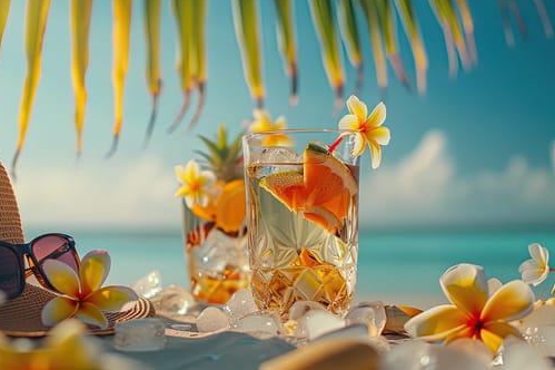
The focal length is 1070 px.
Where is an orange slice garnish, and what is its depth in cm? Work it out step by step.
Pixel: (316, 188)
Opposite edges: (263, 178), (352, 198)
Span in the image = sqrt((352 - 263)**2 + (198 - 178)**2) = 91 px
True span ~ 6.5 cm
Depth = focal length * true span / span in the image = 1070 * 6.5 / 91 = 76.4 cm
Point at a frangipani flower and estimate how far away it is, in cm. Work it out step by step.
Pixel: (473, 309)
Opposite edges: (405, 324), (534, 297)
Span in the image = sqrt((534 - 405)**2 + (324 - 297)**2) = 132 px
True span ~ 7.4 cm
Depth = focal length * true span / span in the image = 1070 * 7.4 / 132 = 60.0 cm
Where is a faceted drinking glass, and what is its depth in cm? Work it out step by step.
Pixel: (303, 216)
Opposite edges: (298, 129), (305, 299)
Span in the image = sqrt((305 - 298)**2 + (299 - 129)**2) = 170 px
True span ~ 12.3 cm
Depth = focal length * true span / span in the image = 1070 * 12.3 / 170 = 77.4 cm
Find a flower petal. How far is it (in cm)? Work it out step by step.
Pixel: (436, 322)
Opposite edges: (405, 329), (465, 317)
Span in the image = sqrt((465 - 405)**2 + (329 - 317)**2) = 61 px
True span ~ 3.5 cm
Depth = focal length * true span / span in the image = 1070 * 3.5 / 61 = 61.4 cm
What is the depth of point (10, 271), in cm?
72.9
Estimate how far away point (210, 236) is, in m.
1.055
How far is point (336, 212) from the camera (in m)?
0.765
